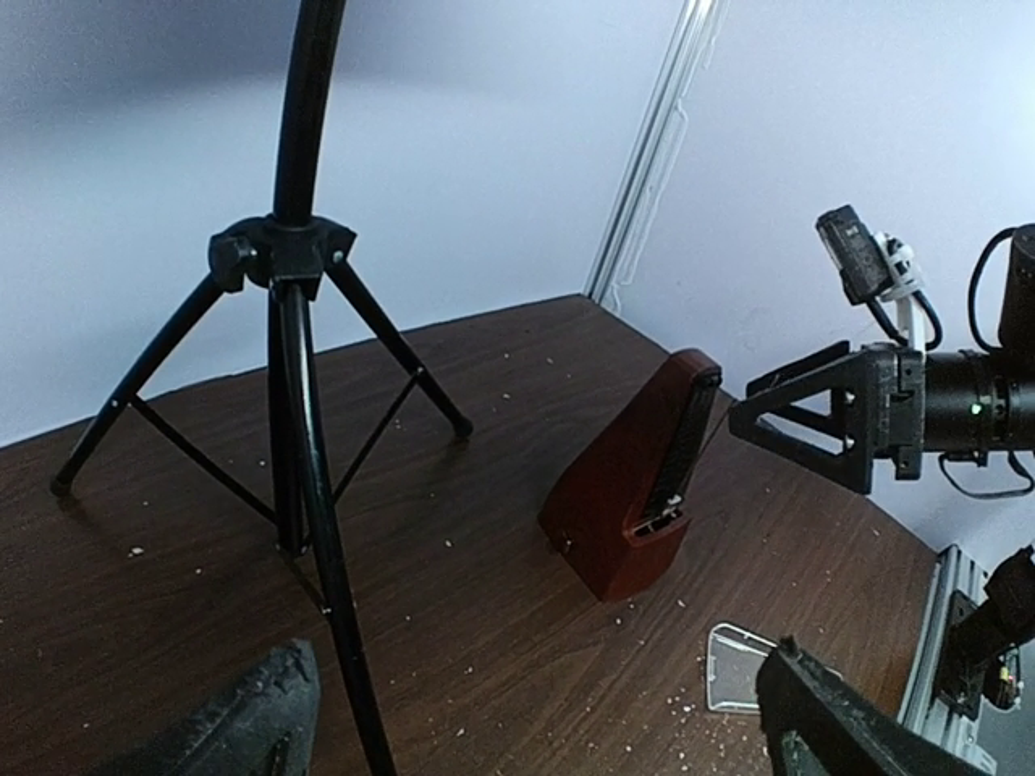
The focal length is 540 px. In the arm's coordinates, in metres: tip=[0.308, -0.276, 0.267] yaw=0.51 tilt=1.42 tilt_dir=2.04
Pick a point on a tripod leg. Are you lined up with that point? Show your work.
Tripod leg: at (99, 424)
Going straight down, the gripper lands: below the picture
Gap right in the picture ≈ -0.266 m
Gap up in the picture ≈ 0.178 m
Picture right, in the arm's axes = (cos(yaw), sin(yaw)) = (cos(0.51), sin(0.51)) = (0.873, 0.488)
Picture up, in the arm's axes = (-sin(yaw), cos(yaw)) = (-0.488, 0.873)
Move = gap right · picture right + gap up · picture up = -0.266 · (0.873, 0.488) + 0.178 · (-0.488, 0.873) = (-0.319, 0.026) m
Goal = tip + move = (0.308, -0.276) + (-0.319, 0.026) = (-0.011, -0.250) m
Distance to move = √((-0.319)² + 0.026²) = 0.320 m
Lined up (within 0.02 m)? 0.320 ≥ 0.02, so no
